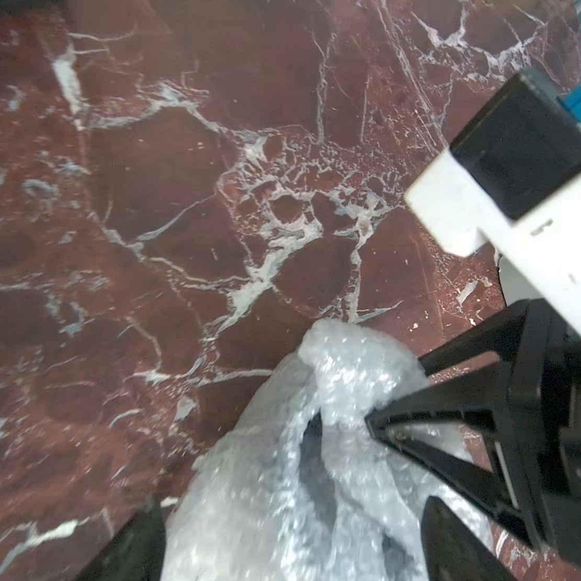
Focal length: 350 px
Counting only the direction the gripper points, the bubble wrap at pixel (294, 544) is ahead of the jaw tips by 2.5 centimetres.
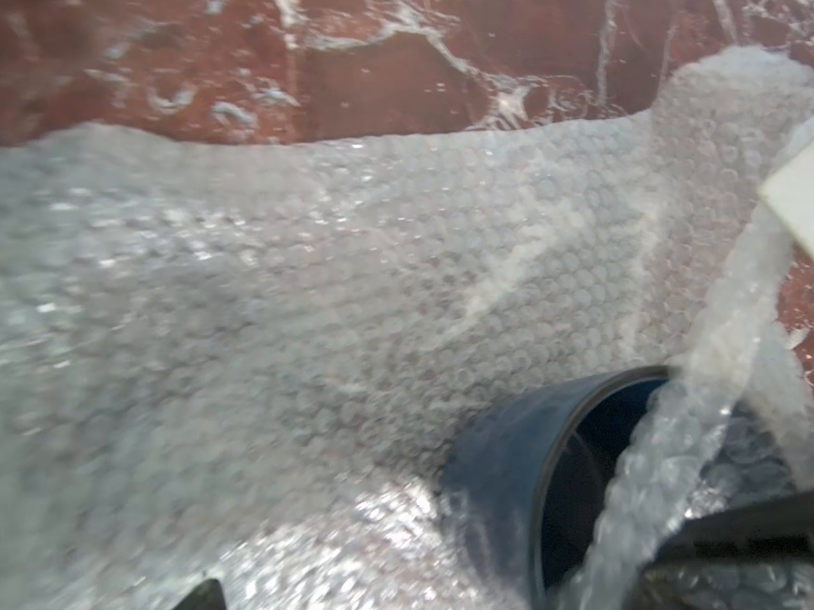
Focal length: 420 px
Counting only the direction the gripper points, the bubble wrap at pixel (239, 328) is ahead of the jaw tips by 9.3 centimetres.
